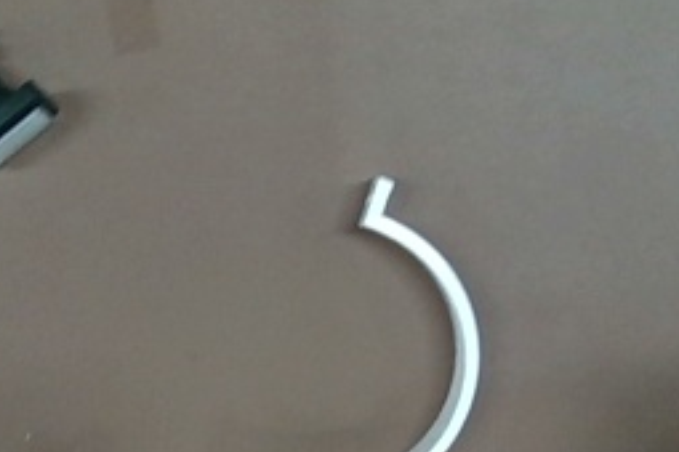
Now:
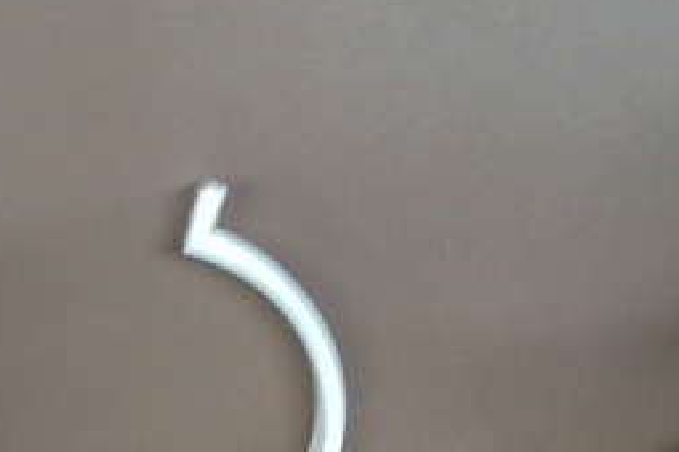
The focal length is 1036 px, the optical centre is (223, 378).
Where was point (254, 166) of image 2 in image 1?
[416, 168]
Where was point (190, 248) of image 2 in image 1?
[364, 225]
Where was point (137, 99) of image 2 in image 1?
[330, 115]
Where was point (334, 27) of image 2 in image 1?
[481, 65]
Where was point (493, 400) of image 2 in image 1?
[599, 363]
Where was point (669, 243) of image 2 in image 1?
out of view
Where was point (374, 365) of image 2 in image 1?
[503, 329]
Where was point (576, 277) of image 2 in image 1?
[669, 266]
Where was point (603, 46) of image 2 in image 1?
out of view
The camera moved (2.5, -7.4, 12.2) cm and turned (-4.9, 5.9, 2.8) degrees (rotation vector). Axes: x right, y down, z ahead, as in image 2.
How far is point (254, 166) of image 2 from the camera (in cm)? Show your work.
Match in image 1: (416, 168)
Lens distortion: small
Without the rotation = (416, 168) rotated by (4.9, -5.9, -2.8) degrees = (298, 71)
Disparity in y = 71 - 166 = -95 px
Pixels from centre = 71 - 378 = -307 px
Depth = (focal length * move down - pixels from centre * move ahead) / disparity = (1036 * (-7.4) - (-307) * 12.2) / (-95) = (-7666.4 - (-3745.4)) / (-95) = -3921 / (-95) = 41.3 cm
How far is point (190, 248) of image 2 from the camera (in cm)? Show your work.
Match in image 1: (364, 225)
Lens distortion: small
Without the rotation = (364, 225) rotated by (4.9, -5.9, -2.8) degrees = (248, 131)
Disparity in y = 131 - 248 = -117 px
Pixels from centre = 131 - 378 = -247 px
Depth = (focal length * move down - pixels from centre * move ahead) / disparity = (1036 * (-7.4) - (-247) * 12.2) / (-117) = (-7666.4 - (-3013.4)) / (-117) = -4653 / (-117) = 39.8 cm
